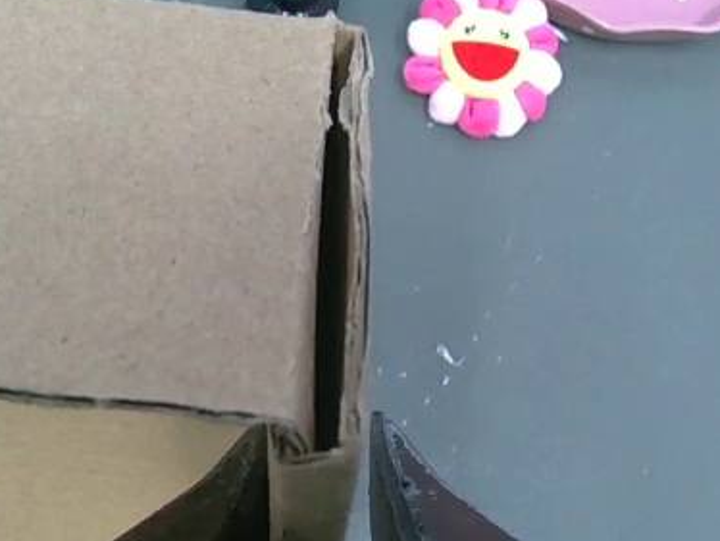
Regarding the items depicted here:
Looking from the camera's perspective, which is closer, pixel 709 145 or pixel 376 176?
pixel 376 176

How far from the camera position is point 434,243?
329 millimetres

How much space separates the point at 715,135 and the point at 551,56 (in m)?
0.091

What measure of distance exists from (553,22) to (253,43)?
0.940 feet

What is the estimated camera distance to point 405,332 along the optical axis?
315 mm

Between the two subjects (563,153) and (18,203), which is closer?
(18,203)

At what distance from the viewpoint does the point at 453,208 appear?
335mm

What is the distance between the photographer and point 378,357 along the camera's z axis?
1.018ft

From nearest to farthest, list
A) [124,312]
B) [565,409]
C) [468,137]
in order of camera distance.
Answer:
[124,312] → [565,409] → [468,137]

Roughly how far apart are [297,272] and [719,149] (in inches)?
12.82

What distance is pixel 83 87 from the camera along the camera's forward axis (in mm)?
110

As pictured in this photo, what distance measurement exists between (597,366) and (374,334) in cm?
9.8

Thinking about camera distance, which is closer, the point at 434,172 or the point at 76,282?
the point at 76,282

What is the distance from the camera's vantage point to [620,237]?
0.344 metres

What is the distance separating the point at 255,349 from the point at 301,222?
2.0cm

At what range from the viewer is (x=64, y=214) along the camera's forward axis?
0.099 meters

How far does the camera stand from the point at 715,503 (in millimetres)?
315

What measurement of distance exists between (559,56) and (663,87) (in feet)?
0.174

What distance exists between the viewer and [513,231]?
13.23 inches

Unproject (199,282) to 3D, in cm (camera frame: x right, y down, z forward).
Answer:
(-2.1, 0.2, 9.7)

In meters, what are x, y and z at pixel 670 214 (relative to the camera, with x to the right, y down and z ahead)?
(0.143, -0.025, 0.351)

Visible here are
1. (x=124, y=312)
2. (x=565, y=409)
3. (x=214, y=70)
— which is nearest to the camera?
(x=124, y=312)

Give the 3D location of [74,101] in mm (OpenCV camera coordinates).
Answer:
(-41, -24, 108)
